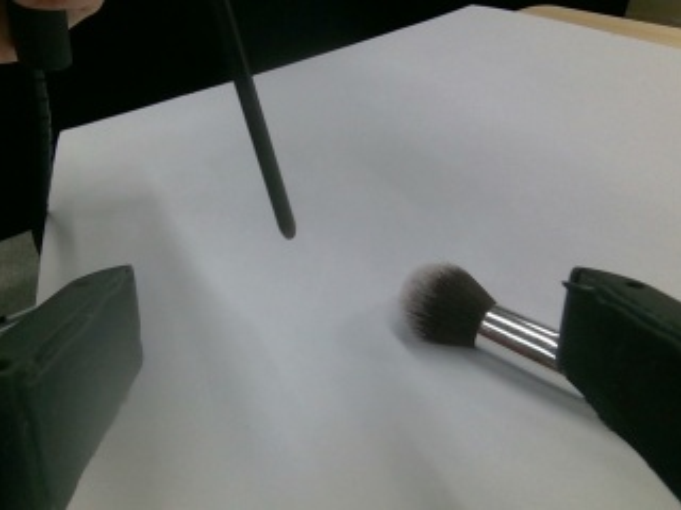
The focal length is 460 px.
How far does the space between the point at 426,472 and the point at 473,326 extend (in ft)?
0.187

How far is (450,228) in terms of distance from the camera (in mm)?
256

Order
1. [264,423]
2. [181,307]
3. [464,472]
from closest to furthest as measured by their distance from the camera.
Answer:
[464,472]
[264,423]
[181,307]

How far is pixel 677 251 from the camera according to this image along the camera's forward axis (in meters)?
0.222

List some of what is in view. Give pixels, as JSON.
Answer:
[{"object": "rod", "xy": [256, 128]}]

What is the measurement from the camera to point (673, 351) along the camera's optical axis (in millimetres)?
70

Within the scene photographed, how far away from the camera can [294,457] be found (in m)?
0.170

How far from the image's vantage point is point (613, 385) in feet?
0.267

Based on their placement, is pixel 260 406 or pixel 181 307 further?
pixel 181 307

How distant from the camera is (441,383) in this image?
186 mm

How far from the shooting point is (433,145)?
0.327 m

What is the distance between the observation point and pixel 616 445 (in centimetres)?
16.1

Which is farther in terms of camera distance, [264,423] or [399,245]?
[399,245]

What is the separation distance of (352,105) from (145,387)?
0.288 meters

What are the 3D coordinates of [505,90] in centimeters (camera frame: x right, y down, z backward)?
(12.9, -13.1, -37.5)

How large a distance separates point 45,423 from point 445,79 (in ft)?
1.362

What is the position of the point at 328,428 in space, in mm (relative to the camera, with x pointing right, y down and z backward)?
(-5, 66, -177)

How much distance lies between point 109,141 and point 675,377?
1.499 ft
